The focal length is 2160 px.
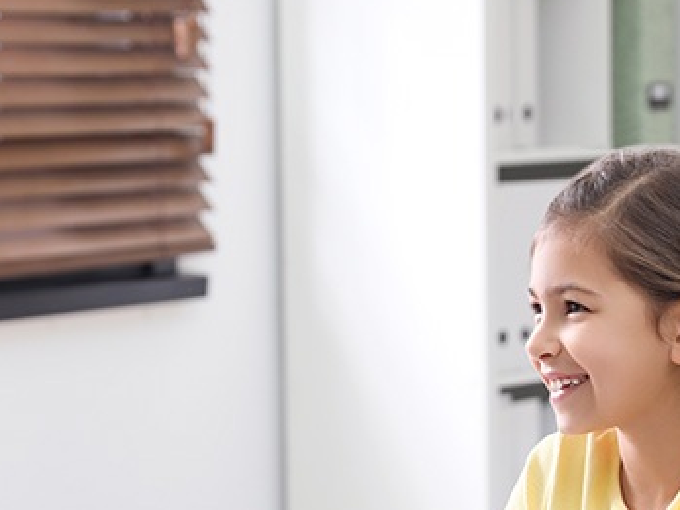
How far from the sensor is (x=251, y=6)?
3498 mm

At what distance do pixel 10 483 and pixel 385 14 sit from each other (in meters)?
0.95

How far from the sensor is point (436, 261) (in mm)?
3364

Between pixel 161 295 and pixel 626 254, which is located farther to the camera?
pixel 161 295

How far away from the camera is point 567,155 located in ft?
11.3

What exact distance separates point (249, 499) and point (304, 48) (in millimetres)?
742

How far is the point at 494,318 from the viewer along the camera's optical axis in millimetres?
3330

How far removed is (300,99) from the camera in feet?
11.5

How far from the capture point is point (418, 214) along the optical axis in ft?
11.1

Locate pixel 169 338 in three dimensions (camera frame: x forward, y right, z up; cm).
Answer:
(336, -27, -13)

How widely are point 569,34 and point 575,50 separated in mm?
28

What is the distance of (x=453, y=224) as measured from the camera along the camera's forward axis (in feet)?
11.0

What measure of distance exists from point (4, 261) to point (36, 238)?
0.10 meters

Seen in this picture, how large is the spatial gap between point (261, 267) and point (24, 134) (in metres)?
0.61

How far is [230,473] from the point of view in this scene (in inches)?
137

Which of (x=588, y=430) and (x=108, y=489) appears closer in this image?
(x=588, y=430)

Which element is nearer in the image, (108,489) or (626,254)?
(626,254)

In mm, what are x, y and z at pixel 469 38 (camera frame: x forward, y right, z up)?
(3321, 198, 332)

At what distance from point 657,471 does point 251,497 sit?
73.6 inches

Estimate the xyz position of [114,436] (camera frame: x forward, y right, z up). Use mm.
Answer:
(3266, -343, -276)

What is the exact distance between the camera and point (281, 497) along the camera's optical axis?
11.8 ft
